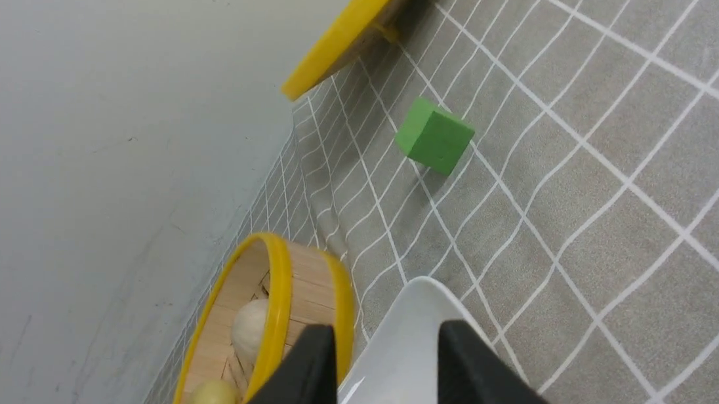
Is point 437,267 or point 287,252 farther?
point 287,252

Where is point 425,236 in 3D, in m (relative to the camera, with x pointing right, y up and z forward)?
(0.045, -0.023, 0.403)

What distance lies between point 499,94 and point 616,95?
99mm

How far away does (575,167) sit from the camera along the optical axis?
11.83 inches

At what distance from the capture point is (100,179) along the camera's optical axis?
81.2cm

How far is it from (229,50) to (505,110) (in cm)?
47.9

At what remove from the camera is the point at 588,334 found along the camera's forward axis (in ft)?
0.836

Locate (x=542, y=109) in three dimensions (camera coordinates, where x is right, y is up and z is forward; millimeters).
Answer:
(104, 53, 339)

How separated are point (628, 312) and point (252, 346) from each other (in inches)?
13.89

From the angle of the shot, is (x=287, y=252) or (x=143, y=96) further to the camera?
(x=143, y=96)

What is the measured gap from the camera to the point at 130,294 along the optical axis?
92.0 cm

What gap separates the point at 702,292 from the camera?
0.712 ft

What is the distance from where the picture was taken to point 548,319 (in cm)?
27.9

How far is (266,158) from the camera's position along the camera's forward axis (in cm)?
84.6

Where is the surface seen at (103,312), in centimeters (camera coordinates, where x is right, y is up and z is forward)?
(-39.7, -17.2, 92.5)

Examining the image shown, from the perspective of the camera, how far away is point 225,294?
59.4 cm

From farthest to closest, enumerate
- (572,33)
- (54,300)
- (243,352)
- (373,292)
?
1. (54,300)
2. (243,352)
3. (373,292)
4. (572,33)

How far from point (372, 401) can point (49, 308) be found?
712mm

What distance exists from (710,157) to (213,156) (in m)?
0.684

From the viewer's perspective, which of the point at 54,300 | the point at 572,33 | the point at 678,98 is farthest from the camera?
the point at 54,300

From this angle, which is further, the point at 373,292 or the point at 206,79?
the point at 206,79

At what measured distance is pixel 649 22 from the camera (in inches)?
11.51

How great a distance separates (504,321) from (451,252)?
0.074 metres
